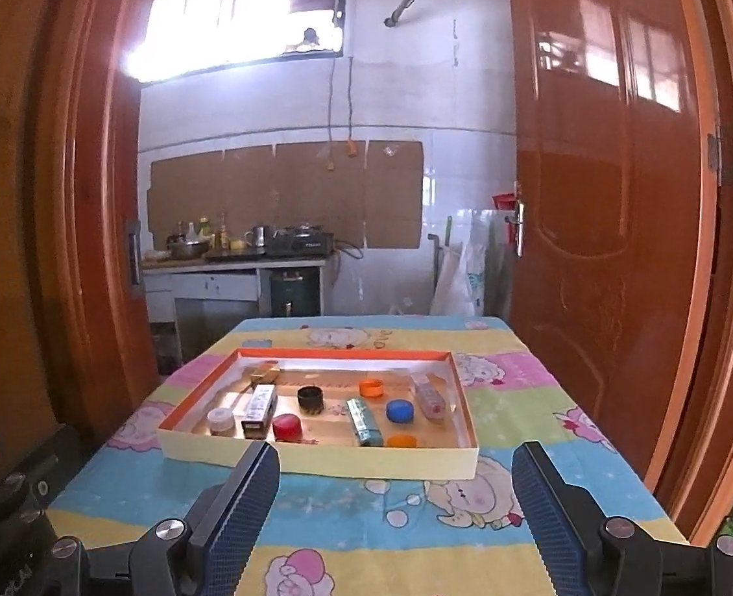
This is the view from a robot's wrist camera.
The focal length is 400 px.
As for the spot at pixel (229, 587) and the spot at pixel (351, 223), the farther away is the spot at pixel (351, 223).
From the viewpoint of this photo, the spot at pixel (171, 79) is two hundred twenty-four centimetres away.
The spot at pixel (507, 102) has a depth from the camera of two hundred twenty-two centimetres.
Looking through the camera, the spot at pixel (651, 559) is about five centimetres away.
The z-distance from the camera to the spot at pixel (431, 530) is twenty-five centimetres.
The image puts the spot at pixel (550, 114) at a depth of ninety-five centimetres.
